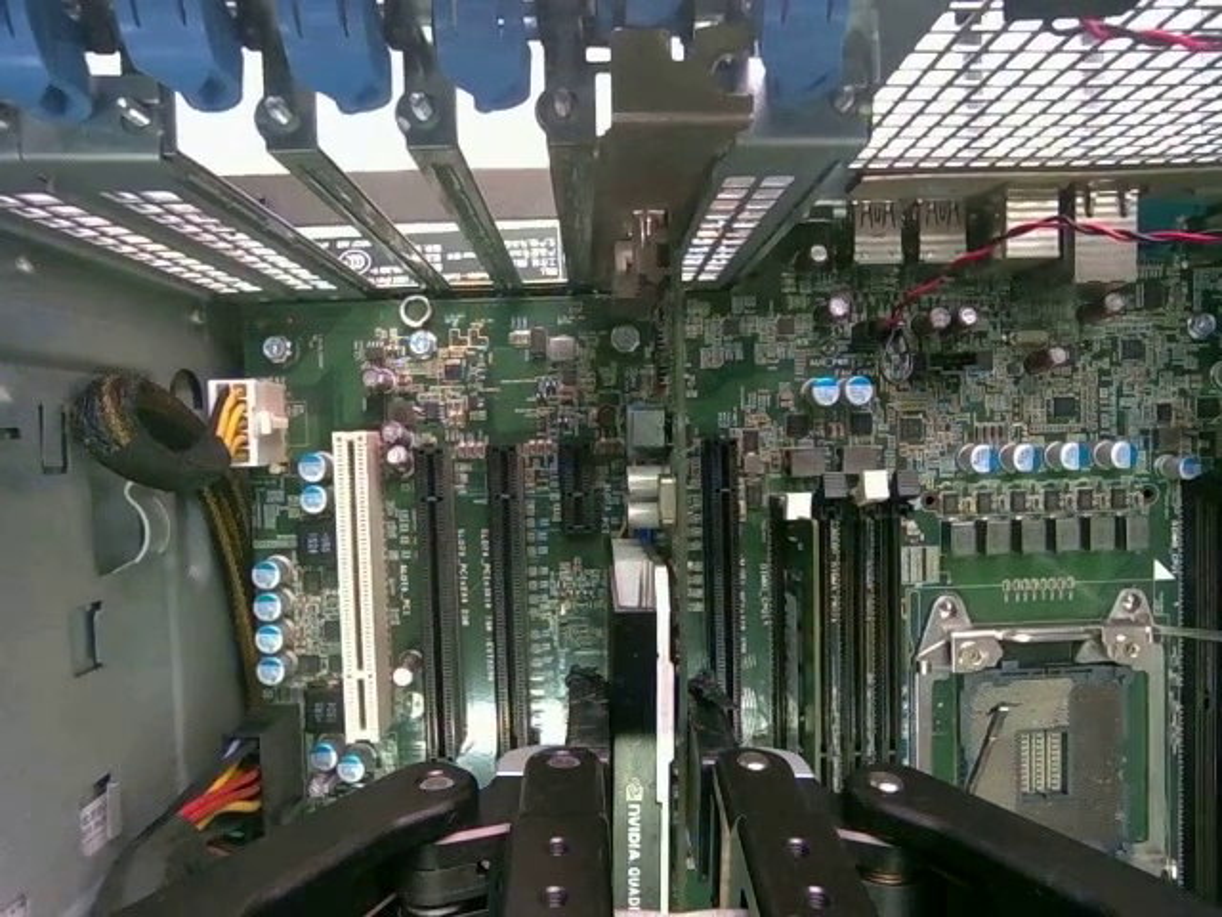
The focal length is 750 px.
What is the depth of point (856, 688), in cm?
22.1
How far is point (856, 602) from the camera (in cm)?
22.0
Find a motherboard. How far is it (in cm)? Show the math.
Position in the image: (909, 524)
Opposite edges: (258, 598), (1199, 565)
Size in pixels = √((1199 - 258)² + (598 - 565)²) = 942 px
Physical size ≈ 27.6 cm
Depth = focal length × physical size / size in pixels = 750 × 27.6 / 942 = 22.0 cm
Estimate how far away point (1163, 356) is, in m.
0.221
